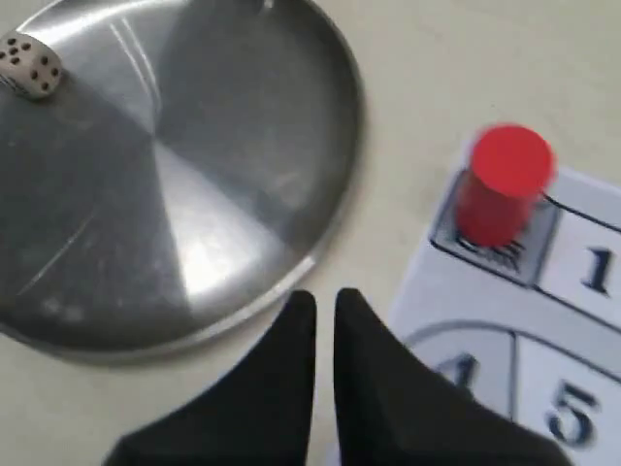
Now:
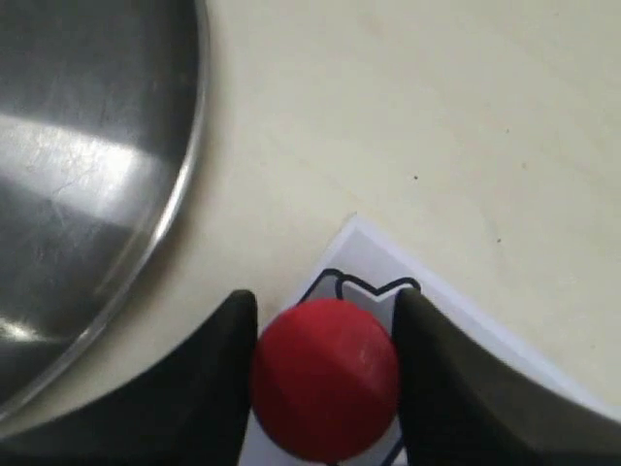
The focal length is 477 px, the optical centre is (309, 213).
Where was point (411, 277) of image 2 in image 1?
hidden
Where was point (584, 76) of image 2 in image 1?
[586, 38]
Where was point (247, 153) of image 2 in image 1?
[392, 119]
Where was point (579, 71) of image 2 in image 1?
[582, 36]
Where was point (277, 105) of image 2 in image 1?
[402, 90]
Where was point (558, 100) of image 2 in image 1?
[575, 53]
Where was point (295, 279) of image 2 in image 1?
[443, 179]
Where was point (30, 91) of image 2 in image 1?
[254, 113]
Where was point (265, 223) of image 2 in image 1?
[414, 154]
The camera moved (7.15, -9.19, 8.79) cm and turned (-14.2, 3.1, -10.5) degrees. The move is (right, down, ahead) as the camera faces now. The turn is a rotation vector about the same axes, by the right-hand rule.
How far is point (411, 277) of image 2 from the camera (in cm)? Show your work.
Same point in image 1: hidden, so can't triangulate
Depth by eye ≈ 16.3 cm
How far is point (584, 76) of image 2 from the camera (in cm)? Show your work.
Same point in image 1: (586, 38)
Lens distortion: small
Without the rotation = (586, 38) rotated by (14.2, -3.1, 10.5) degrees = (623, -44)
Shift in y = -44 - 76 = -120 px
Pixels from centre = -44 - 213 = -257 px
Depth = (focal length × move down - pixels from centre × move ahead) / shift = (477 × (-9.19) - (-257) × 8.79) / (-120) = (-4383.63 - (-2259.03)) / (-120) = -2124.6 / (-120) = 17.7 cm
